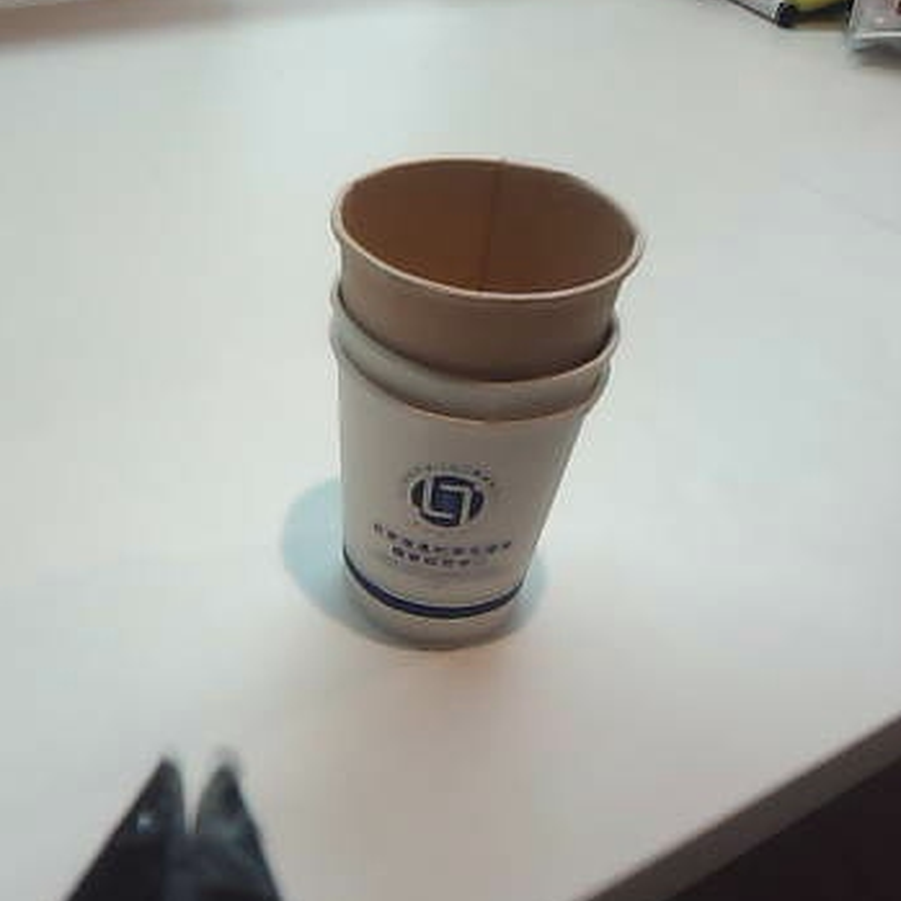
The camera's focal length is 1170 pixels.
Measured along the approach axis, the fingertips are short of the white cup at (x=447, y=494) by 0.175 meters.
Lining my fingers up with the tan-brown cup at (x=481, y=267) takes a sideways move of 0.056 meters right.
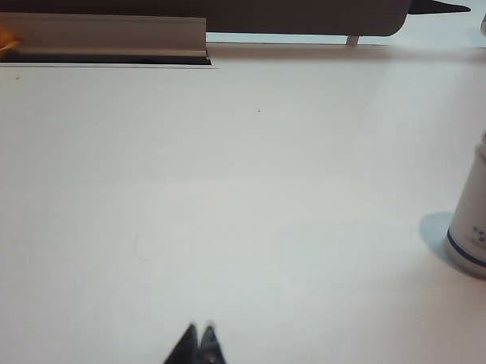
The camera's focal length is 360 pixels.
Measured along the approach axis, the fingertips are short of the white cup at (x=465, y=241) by 0.160 meters.
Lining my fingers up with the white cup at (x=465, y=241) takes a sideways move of 0.180 meters right.
